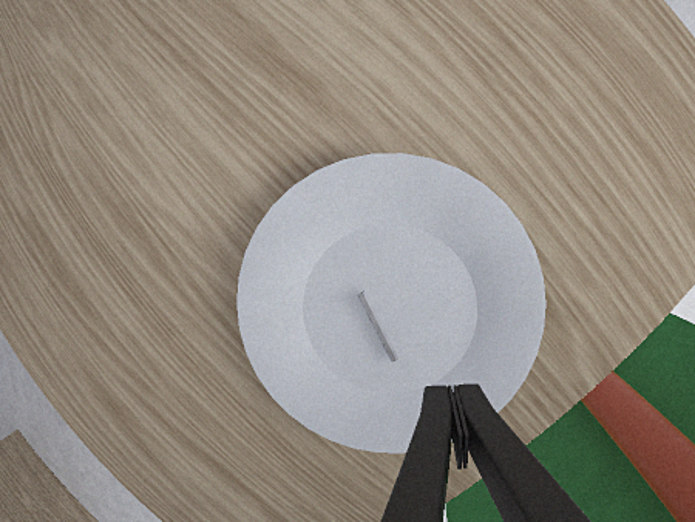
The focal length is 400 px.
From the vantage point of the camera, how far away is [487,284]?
0.24m

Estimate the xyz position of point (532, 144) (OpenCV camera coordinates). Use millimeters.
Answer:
(116, -77, 230)

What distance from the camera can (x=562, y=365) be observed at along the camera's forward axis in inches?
9.64

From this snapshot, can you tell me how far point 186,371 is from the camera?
0.29 metres

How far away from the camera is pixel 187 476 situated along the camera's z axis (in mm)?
308

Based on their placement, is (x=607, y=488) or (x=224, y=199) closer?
(x=224, y=199)

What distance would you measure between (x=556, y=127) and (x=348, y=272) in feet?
0.55

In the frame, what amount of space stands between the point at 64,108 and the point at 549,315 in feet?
1.42

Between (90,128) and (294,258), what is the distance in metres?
0.22

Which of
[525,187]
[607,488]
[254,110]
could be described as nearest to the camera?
[525,187]

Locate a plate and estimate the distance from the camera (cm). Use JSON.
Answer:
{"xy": [416, 281], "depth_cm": 25.0}

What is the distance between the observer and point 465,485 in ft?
0.88

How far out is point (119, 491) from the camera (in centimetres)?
135.9

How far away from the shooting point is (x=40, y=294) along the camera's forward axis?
0.31 metres

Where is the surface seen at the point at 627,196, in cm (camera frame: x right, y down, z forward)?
(18.9, -4.8, 22.3)

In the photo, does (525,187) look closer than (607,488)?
Yes

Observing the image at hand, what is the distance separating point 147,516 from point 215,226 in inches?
69.15

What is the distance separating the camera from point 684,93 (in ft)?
0.67
